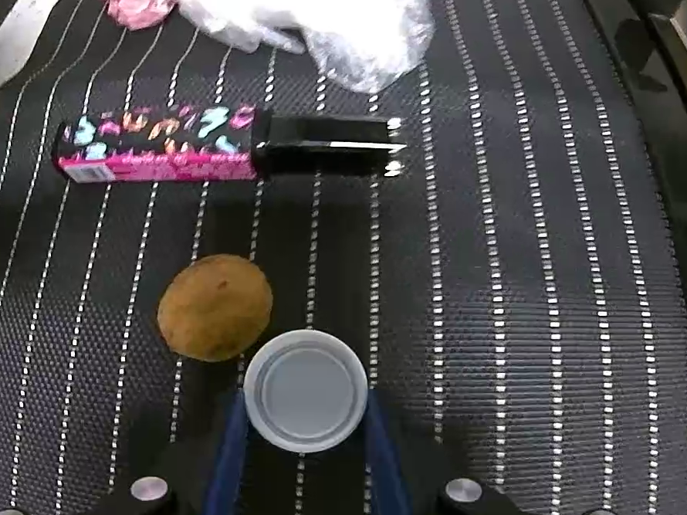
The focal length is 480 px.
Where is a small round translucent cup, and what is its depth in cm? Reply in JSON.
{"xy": [305, 391], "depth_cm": 12.1}
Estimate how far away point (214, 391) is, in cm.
14.3
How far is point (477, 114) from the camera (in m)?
0.17
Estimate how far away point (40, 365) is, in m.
0.15
